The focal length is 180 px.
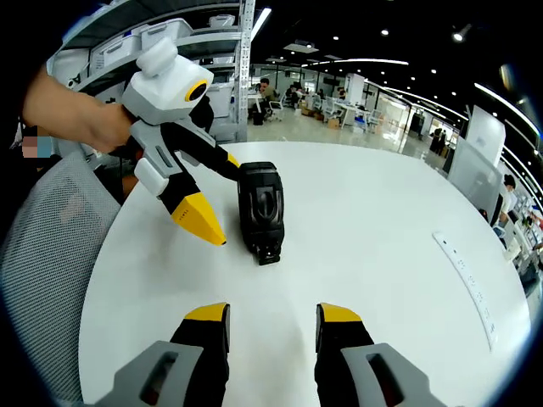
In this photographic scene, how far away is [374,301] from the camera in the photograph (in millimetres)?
162

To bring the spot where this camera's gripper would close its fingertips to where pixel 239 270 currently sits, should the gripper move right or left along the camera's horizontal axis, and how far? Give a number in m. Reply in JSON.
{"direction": "left", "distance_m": 0.041}

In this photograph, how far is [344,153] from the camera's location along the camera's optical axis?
0.513 m

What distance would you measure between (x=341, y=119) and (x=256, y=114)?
215.6cm

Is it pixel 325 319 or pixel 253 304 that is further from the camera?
pixel 253 304

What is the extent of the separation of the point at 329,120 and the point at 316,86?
2195 mm

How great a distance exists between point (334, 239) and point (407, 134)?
20.236 feet

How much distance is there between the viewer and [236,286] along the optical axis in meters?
0.173

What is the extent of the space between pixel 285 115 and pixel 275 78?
5.696 feet

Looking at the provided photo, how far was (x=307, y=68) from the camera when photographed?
438.2 cm

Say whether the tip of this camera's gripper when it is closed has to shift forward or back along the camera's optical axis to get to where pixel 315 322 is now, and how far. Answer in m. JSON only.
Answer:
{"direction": "forward", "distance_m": 0.022}

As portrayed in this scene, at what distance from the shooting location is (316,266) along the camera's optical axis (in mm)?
197

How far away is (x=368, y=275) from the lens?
0.187 m

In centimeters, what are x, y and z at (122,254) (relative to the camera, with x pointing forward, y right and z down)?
(17.9, -21.0, 5.2)

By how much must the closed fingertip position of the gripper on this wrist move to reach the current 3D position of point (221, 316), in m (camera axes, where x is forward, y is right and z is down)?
(-0.039, -0.033, -0.006)

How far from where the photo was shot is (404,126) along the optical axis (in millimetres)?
3989

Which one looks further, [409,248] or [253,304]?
[409,248]

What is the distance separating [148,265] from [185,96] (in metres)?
0.192

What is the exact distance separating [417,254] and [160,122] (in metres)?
0.372

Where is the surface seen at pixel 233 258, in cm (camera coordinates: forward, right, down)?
(20.0, -4.6, 4.7)

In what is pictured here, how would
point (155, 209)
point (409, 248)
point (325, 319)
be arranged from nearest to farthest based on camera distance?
point (325, 319) < point (409, 248) < point (155, 209)

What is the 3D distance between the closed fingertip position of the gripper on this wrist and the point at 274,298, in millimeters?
44

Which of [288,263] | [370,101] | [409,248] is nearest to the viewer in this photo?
[288,263]

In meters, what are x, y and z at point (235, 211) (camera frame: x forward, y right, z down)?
(0.262, -0.057, -0.008)

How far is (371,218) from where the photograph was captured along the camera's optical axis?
0.271 m

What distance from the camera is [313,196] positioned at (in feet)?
0.997

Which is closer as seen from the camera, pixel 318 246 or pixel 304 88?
pixel 318 246
